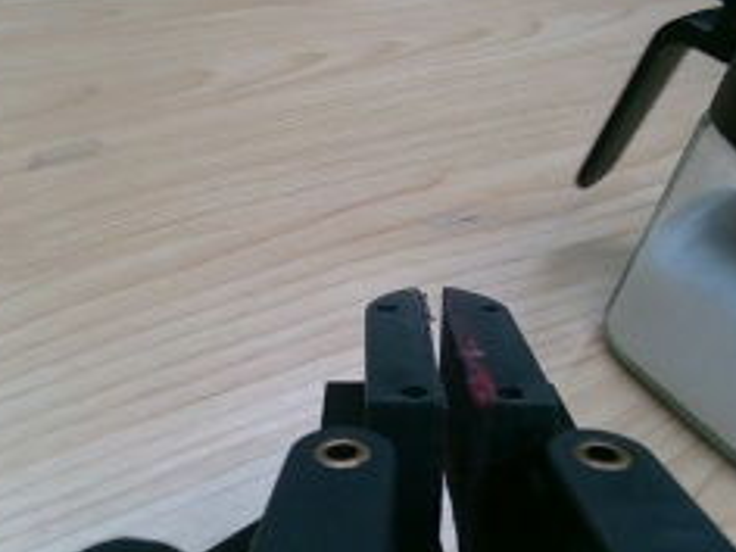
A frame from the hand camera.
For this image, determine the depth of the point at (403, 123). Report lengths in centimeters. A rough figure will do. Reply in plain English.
The point at (403, 123) sits about 25 cm away.

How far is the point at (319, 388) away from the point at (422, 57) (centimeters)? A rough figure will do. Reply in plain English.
Straight line: 18 cm.

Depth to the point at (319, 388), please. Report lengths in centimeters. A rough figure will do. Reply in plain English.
Looks like 16 cm.

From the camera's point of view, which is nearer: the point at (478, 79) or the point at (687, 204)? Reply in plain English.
The point at (687, 204), I think.

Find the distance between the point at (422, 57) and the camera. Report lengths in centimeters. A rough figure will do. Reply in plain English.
Roughly 29 cm from the viewpoint.

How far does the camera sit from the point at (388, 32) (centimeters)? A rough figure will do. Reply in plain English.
31 cm or so.

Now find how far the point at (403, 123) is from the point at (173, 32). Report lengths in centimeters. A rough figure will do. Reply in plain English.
That's roughly 11 cm.

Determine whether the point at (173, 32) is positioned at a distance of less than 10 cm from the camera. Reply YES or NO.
NO.

